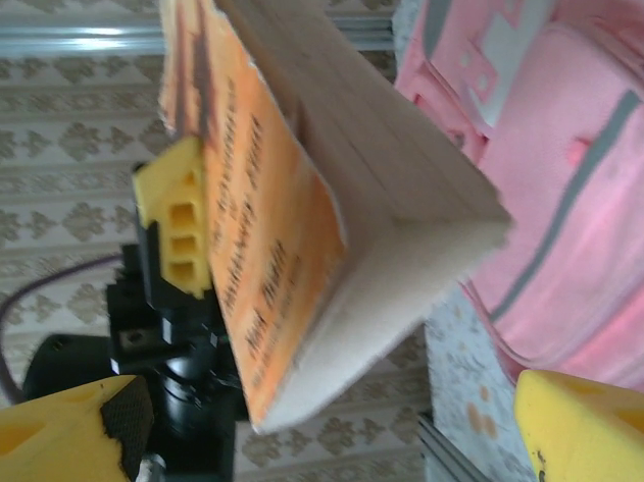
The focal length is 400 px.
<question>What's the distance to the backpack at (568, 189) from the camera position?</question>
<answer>about 21.7 cm</answer>
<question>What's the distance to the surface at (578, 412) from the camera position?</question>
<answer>about 7.1 cm</answer>
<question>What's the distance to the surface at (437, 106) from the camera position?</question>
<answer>about 39.6 cm</answer>
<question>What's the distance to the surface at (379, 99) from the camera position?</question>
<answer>about 8.5 cm</answer>
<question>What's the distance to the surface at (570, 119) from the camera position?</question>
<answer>about 21.0 cm</answer>
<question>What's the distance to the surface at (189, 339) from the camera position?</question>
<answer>about 19.0 cm</answer>
